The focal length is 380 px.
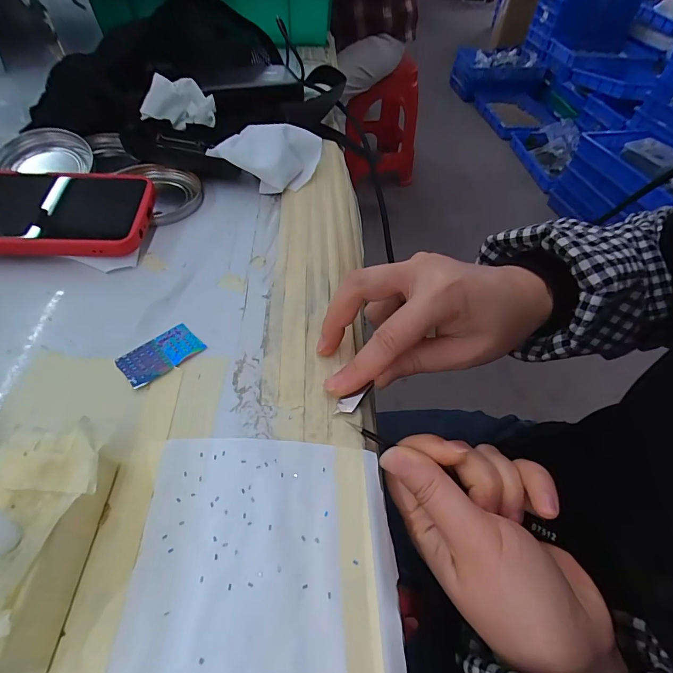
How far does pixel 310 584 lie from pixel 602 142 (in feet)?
6.797

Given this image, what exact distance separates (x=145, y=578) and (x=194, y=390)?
0.293 ft

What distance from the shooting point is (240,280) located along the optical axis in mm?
266

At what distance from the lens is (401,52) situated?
1.515 metres

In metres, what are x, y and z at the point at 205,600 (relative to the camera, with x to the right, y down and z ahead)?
(-0.053, 0.107, 0.152)

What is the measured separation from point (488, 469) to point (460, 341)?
0.070 m

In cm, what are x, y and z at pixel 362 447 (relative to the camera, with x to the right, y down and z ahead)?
(1.4, 5.8, 19.7)

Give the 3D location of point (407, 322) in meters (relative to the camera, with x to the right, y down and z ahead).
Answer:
(0.037, -0.007, 0.198)

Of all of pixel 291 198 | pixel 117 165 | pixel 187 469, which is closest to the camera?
pixel 187 469

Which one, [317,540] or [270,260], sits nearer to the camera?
[317,540]

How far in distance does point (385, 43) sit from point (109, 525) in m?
1.790

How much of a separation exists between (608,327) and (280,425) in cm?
23.5

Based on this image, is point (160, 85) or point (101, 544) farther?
point (160, 85)

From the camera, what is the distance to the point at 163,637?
0.473 ft

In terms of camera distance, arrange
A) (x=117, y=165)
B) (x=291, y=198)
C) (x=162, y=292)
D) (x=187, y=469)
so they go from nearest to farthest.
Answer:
(x=187, y=469)
(x=162, y=292)
(x=291, y=198)
(x=117, y=165)

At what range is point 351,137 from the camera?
43.7cm

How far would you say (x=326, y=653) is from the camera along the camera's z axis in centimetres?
14.4

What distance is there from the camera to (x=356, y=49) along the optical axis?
1381 mm

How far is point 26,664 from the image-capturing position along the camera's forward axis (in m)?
0.123

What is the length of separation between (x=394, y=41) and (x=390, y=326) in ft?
5.595

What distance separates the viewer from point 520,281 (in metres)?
0.233

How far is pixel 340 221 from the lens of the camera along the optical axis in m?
0.314
